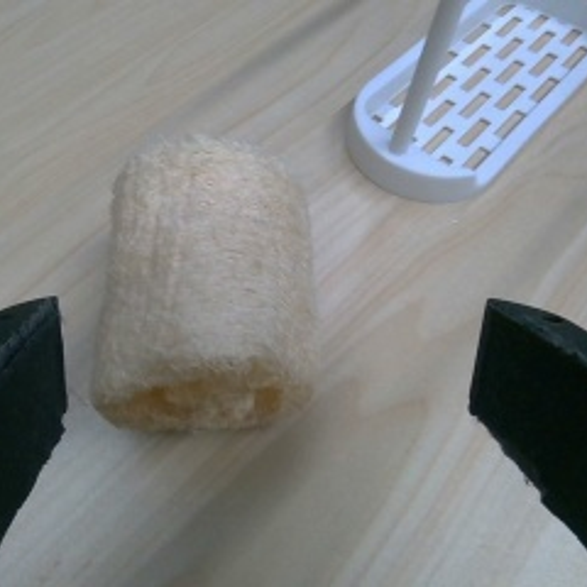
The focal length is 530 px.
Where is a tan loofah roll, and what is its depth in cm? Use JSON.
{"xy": [211, 294], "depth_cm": 12.9}
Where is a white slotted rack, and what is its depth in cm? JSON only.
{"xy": [487, 84], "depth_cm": 25.0}
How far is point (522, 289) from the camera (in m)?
0.197
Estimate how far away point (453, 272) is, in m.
0.201
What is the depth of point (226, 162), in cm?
15.0
